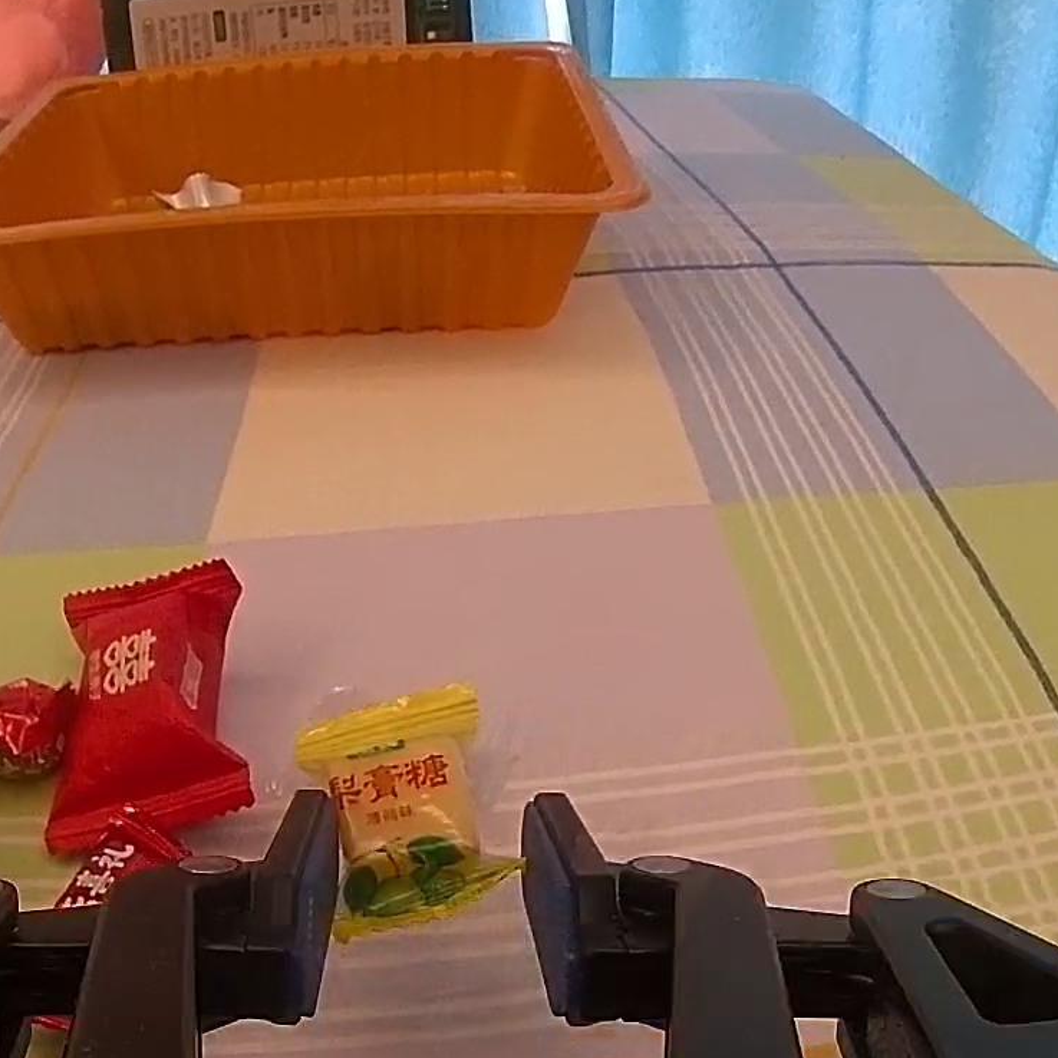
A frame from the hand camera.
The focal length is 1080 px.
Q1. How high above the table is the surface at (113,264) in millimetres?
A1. 41 mm.

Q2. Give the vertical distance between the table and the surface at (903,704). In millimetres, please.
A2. 0 mm.

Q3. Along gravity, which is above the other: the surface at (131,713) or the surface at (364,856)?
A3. The surface at (364,856).

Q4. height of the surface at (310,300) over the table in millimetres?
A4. 17 mm.

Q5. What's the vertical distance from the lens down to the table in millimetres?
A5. 180 mm.

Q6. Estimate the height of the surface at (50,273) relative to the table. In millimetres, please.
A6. 40 mm.

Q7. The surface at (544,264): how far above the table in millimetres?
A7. 29 mm.

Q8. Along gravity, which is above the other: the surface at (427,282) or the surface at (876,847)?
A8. The surface at (427,282).

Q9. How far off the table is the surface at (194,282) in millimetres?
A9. 29 mm.

